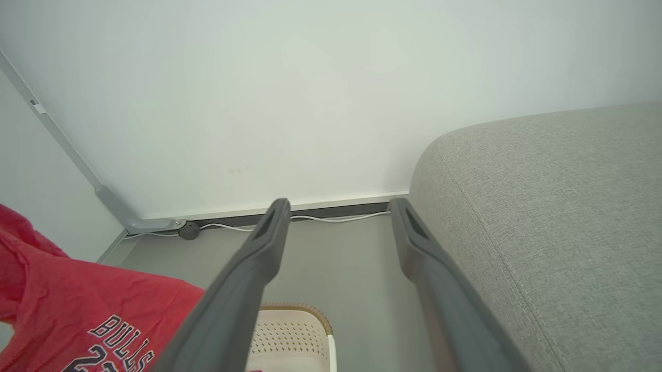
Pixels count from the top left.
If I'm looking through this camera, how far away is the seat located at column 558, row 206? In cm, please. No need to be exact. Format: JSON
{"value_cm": 23}
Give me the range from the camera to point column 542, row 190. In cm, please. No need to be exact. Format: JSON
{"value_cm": 25}
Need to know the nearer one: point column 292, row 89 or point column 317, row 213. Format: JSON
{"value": "point column 292, row 89"}
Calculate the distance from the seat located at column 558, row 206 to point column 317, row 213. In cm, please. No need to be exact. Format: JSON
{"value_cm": 55}
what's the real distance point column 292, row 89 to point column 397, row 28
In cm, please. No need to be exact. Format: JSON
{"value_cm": 23}
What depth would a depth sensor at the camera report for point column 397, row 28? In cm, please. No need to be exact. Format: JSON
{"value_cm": 46}
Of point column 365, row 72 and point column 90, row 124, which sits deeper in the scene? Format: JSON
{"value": "point column 90, row 124"}
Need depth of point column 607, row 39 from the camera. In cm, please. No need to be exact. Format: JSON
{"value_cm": 44}
